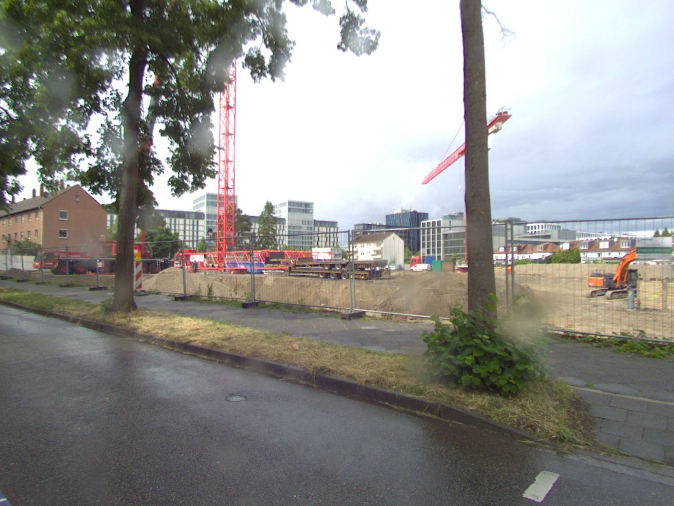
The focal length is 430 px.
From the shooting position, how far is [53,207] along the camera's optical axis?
6020 cm

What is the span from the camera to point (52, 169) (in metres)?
18.9

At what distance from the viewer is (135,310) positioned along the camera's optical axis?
32.5ft

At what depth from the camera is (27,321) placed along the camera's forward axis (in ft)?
32.6

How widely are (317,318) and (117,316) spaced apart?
460cm

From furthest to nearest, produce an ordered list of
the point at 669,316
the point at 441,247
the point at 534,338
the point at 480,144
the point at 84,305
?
the point at 669,316, the point at 534,338, the point at 84,305, the point at 441,247, the point at 480,144

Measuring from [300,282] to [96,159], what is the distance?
32.3 metres

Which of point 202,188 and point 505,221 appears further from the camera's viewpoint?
point 202,188

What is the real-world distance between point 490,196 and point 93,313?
9.34 m

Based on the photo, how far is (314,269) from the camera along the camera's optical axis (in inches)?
1710

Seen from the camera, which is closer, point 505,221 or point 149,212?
point 505,221

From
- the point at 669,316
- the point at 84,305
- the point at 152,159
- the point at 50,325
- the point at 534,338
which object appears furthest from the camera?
the point at 669,316

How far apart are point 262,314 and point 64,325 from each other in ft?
15.1

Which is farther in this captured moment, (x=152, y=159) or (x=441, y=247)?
(x=152, y=159)

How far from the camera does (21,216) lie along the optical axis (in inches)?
2576

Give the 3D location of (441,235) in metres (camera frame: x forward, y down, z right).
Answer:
(8.44, -0.33, 2.00)

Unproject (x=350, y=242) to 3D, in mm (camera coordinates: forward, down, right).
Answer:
(9854, -247, 290)

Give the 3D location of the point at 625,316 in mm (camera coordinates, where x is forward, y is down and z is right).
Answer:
(30826, 4182, 19493)

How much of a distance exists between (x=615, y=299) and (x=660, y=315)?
18420 mm

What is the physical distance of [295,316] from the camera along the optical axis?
33.1 ft

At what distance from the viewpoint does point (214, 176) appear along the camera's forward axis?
11146mm

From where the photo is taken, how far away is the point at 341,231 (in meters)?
10.0

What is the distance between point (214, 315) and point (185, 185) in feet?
12.5
